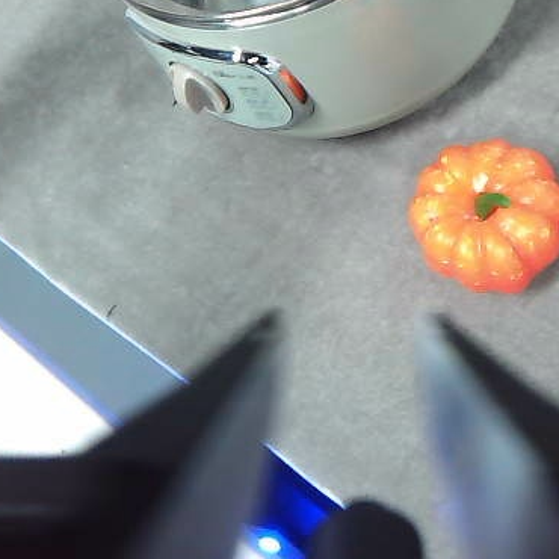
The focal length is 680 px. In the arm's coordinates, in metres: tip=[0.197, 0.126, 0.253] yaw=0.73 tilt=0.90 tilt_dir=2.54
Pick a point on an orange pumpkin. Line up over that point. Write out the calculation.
Orange pumpkin: at (490, 207)
Where the gripper would land: (484, 470)
Offset right in the image ≈ 0.018 m
Offset up in the image ≈ 0.118 m
Image right, in the arm's axes = (cos(yaw), sin(yaw)) = (cos(0.73), sin(0.73)) = (0.745, 0.667)
Image up, in the arm's axes = (-sin(yaw), cos(yaw)) = (-0.667, 0.745)
Move = offset right × image right + offset up × image up = 0.018 × (0.745, 0.667) + 0.118 × (-0.667, 0.745) = (-0.065, 0.100) m
New position = tip + move = (0.197, 0.126) + (-0.065, 0.100) = (0.132, 0.226) m
Length of the move = √((-0.065)² + 0.100²) = 0.119 m
Already lined up (within 0.02 m)? 0.119 ≥ 0.02, so no
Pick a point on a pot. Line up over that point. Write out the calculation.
Pot: at (308, 3)
Where the gripper would land: (484, 470)
Offset right in the image ≈ -0.052 m
Offset up in the image ≈ 0.191 m
Image right, in the arm's axes = (cos(yaw), sin(yaw)) = (cos(0.73), sin(0.73)) = (0.745, 0.667)
Image up, in the arm's axes = (-sin(yaw), cos(yaw)) = (-0.667, 0.745)
Move = offset right × image right + offset up × image up = -0.052 × (0.745, 0.667) + 0.191 × (-0.667, 0.745) = (-0.166, 0.108) m
New position = tip + move = (0.197, 0.126) + (-0.166, 0.108) = (0.031, 0.234) m
Length of the move = √((-0.166)² + 0.108²) = 0.198 m
Already lined up (within 0.02 m)? 0.198 ≥ 0.02, so no
